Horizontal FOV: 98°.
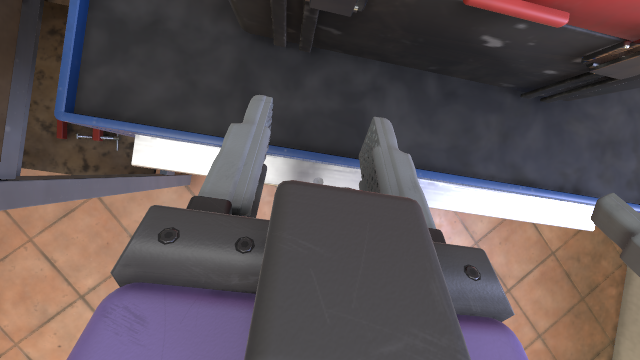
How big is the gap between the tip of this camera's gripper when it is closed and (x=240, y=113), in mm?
153

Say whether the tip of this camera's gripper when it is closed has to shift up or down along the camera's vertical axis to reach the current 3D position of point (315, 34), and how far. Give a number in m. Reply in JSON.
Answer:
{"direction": "up", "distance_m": 0.105}

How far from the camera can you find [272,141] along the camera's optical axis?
28.5cm

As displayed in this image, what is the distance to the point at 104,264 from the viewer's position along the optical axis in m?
1.159

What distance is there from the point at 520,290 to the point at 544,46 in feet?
5.242

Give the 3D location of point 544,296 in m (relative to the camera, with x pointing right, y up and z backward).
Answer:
(1.147, -0.595, -1.421)

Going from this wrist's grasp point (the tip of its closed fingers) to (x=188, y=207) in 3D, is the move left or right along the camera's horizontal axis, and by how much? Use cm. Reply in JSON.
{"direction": "left", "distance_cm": 3.9}

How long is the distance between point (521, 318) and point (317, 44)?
1.740m

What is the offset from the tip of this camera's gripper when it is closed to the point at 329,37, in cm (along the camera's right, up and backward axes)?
(0.9, 10.3, -10.1)

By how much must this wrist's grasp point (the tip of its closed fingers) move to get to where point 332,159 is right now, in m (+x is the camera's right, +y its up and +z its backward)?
(0.013, -0.008, -0.128)

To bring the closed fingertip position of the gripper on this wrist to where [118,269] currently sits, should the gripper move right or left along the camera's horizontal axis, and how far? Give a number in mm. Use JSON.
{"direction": "left", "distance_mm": 42}

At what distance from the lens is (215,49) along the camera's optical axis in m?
0.276

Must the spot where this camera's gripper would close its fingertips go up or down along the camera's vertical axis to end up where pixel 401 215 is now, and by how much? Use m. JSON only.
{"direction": "down", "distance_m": 0.036}

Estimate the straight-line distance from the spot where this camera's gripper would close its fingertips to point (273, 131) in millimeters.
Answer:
139

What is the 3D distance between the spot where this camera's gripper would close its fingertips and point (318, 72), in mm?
157

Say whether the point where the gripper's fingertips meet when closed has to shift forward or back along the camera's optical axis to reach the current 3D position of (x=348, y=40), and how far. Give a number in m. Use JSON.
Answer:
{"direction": "forward", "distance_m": 0.101}

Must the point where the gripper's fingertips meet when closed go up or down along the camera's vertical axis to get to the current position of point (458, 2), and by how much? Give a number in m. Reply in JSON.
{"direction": "up", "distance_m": 0.085}

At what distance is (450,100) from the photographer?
0.308 metres

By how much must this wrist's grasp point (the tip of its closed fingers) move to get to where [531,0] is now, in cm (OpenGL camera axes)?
(12.8, 8.0, -1.2)

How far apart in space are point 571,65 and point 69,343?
1.732m
